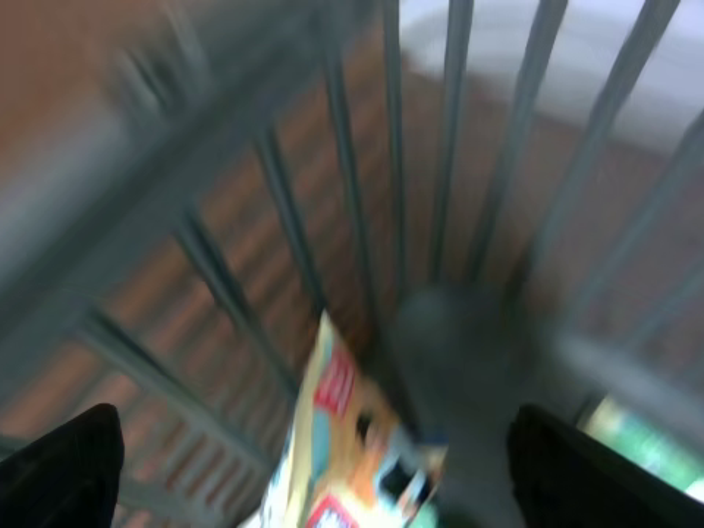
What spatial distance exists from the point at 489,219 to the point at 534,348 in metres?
0.100

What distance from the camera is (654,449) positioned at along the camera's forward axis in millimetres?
283

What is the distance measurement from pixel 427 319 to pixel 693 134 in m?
0.188

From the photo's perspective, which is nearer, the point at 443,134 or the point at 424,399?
the point at 443,134

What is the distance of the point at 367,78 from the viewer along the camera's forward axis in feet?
0.587

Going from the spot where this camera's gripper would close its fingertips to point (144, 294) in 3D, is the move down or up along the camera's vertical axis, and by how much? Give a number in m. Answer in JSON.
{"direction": "up", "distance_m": 0.026}

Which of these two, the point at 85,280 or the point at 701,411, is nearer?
the point at 85,280

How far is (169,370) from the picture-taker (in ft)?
0.498

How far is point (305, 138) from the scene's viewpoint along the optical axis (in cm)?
16.2

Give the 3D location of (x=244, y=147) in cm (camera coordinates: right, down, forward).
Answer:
(-3.2, -3.4, 13.8)

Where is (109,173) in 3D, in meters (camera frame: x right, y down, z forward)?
(-0.057, -0.021, 0.107)

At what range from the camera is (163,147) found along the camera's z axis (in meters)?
0.114

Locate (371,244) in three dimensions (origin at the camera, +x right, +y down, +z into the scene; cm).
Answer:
(1.0, -1.0, 24.8)

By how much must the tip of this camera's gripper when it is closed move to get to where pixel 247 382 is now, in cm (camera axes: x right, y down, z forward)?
(-3.6, 1.6, 10.5)

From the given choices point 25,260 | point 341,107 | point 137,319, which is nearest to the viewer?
point 25,260

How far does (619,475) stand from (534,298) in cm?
25.7

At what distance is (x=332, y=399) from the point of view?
16.3 centimetres

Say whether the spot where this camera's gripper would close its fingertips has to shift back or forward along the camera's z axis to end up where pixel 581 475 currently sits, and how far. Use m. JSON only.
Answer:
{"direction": "back", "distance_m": 0.023}

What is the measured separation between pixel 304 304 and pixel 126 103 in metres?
0.124

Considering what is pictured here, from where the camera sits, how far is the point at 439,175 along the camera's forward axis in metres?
0.269

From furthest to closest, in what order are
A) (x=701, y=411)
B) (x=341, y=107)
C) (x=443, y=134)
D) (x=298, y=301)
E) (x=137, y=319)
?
1. (x=701, y=411)
2. (x=443, y=134)
3. (x=298, y=301)
4. (x=341, y=107)
5. (x=137, y=319)

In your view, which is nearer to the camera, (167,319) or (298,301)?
(167,319)

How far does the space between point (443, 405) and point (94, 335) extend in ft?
0.797

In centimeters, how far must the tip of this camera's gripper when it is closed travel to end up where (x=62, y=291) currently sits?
6.6

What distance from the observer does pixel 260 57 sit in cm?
13.0

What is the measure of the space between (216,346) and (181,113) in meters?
0.086

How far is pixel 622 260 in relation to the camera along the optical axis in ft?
0.837
